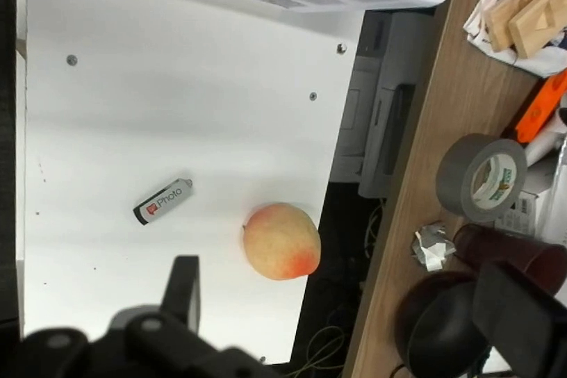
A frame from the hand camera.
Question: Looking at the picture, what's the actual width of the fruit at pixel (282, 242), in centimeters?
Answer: Approximately 7.3 centimeters.

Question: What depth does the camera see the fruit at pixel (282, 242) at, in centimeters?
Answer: Approximately 46.7 centimeters.

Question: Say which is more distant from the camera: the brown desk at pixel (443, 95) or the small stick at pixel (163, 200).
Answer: The brown desk.

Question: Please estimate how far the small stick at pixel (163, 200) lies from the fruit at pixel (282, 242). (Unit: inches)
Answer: Approximately 4.5 inches.

